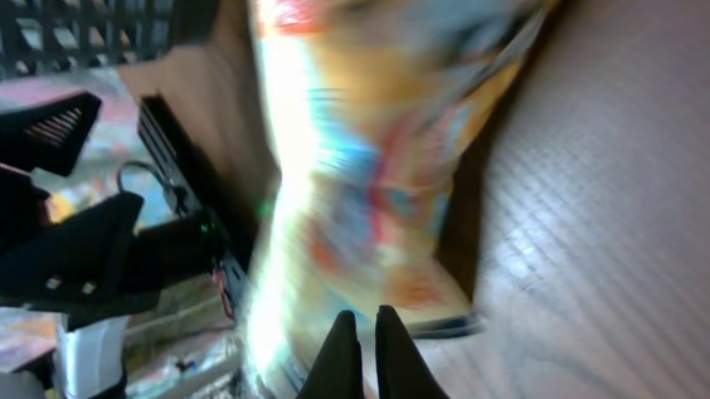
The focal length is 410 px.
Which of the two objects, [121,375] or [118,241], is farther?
[121,375]

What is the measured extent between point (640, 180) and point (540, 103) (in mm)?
52

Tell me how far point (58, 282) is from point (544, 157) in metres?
0.266

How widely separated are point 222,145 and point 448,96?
0.993 feet

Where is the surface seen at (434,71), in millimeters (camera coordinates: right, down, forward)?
(29, -47, 149)

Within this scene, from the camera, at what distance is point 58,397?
1.465 ft

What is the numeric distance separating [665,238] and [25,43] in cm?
38.4

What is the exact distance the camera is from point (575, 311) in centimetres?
20.0

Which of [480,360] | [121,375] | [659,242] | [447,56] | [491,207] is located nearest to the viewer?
[447,56]

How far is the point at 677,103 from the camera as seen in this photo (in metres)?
0.152

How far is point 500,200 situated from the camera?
0.699ft

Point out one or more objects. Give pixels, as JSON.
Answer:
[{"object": "bag", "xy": [370, 131]}]

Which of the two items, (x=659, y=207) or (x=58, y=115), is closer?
(x=659, y=207)

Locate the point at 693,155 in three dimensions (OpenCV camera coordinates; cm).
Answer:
(12.8, -1.7, 15.3)

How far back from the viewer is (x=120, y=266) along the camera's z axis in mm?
248

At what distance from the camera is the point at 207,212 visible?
16.57 inches

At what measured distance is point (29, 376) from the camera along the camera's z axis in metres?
0.456

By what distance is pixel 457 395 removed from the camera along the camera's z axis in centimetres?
26.9
